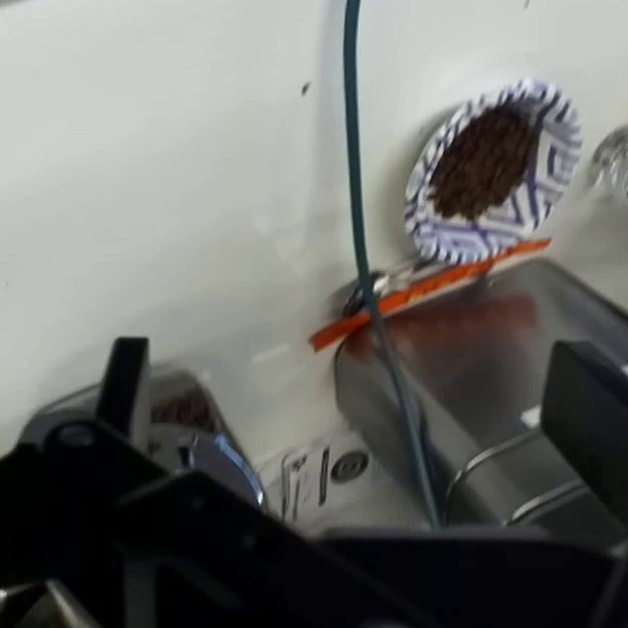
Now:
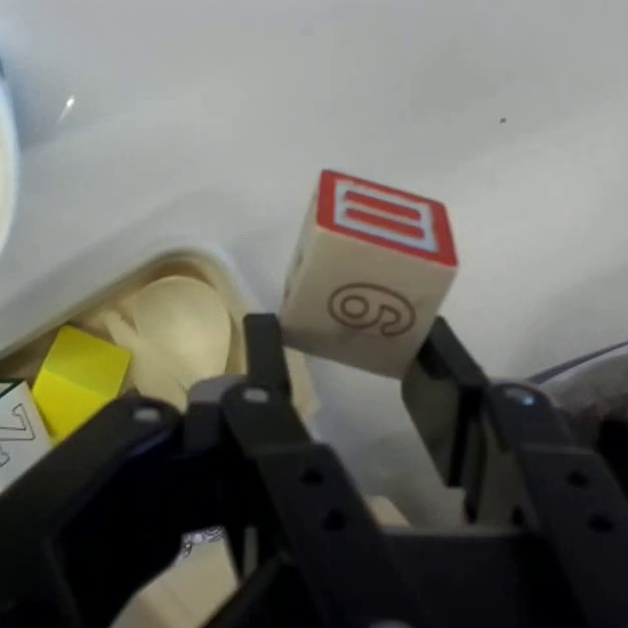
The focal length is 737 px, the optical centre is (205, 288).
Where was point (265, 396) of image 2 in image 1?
on the gripper
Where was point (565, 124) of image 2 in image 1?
[45, 282]
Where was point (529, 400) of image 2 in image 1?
on the gripper
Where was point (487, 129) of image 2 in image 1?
out of view
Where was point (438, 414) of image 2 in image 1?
on the gripper
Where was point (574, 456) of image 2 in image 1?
on the gripper
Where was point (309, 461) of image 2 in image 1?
on the gripper
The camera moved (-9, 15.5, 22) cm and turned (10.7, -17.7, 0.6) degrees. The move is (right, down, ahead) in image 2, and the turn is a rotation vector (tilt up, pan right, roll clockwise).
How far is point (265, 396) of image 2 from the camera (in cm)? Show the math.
In image 1: it moves with the camera, so can't triangulate
Depth ~ 12.7 cm
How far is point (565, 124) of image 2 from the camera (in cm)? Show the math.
In image 1: (45, 282)
Lens distortion: small
With the camera's turn undone = (45, 282) rotated by (-10.7, 17.7, -0.6) degrees = (276, 421)
Shift in y = 421 - 124 = 297 px
Pixels from centre = 421 - 288 = 133 px
Depth = (focal length * move down - pixels from centre * move ahead) / shift = (737 * 15.5 - 133 * 22) / 297 = (11423.5 - 2926) / 297 = 8497.5 / 297 = 28.6 cm
